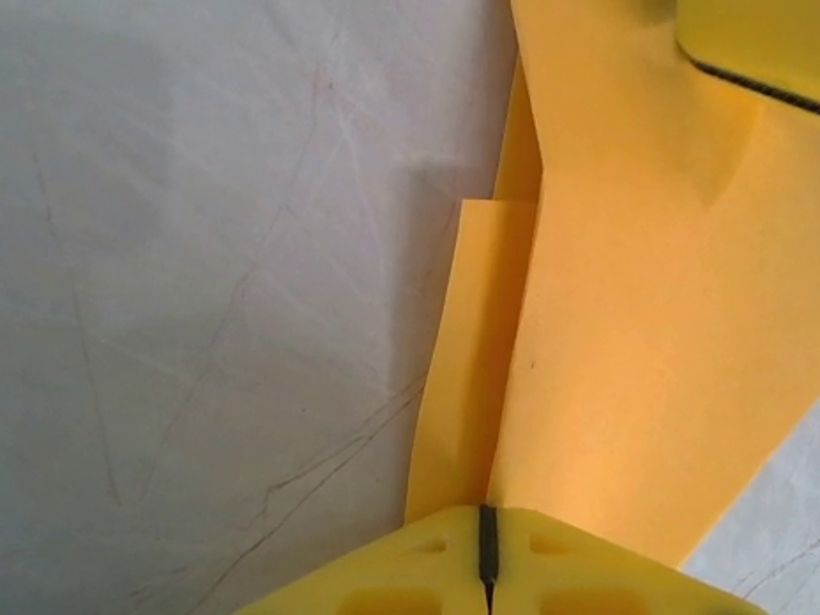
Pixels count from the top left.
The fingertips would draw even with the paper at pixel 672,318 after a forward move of 3 cm.
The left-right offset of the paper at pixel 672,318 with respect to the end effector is 3 cm to the right.
